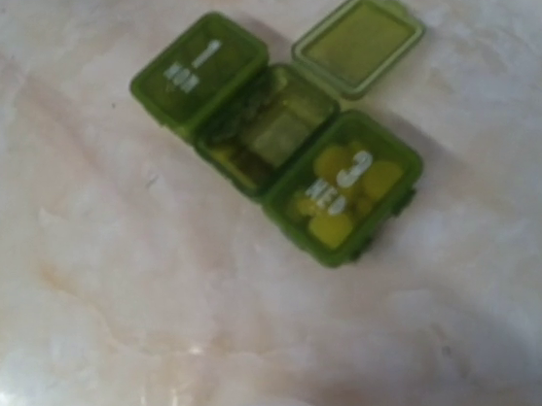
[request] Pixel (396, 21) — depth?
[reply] 158 millimeters.
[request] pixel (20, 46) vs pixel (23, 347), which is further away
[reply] Pixel (20, 46).
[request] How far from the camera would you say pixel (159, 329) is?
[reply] 149 millimeters.
